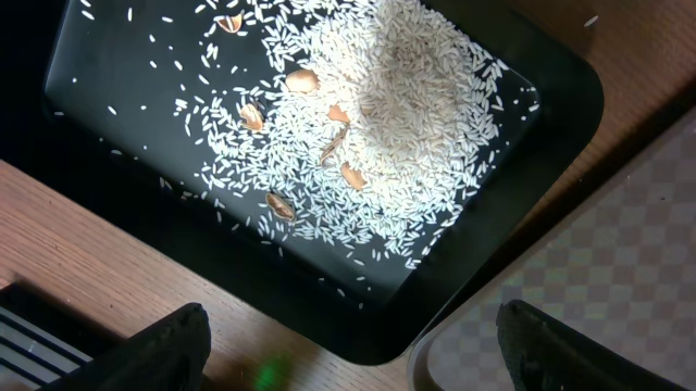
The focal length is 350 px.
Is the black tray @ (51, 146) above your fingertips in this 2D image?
Yes.

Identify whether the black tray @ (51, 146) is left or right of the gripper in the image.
I'm going with left.

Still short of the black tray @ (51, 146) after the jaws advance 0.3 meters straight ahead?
no

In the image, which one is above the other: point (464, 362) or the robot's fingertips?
The robot's fingertips appear above point (464, 362) in the image.

